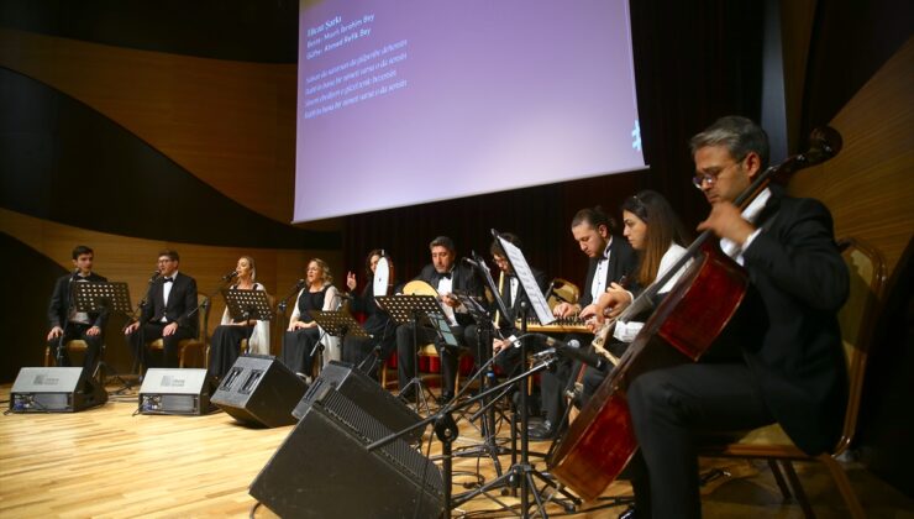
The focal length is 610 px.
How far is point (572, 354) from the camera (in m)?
1.57
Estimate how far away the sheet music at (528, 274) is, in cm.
235.4
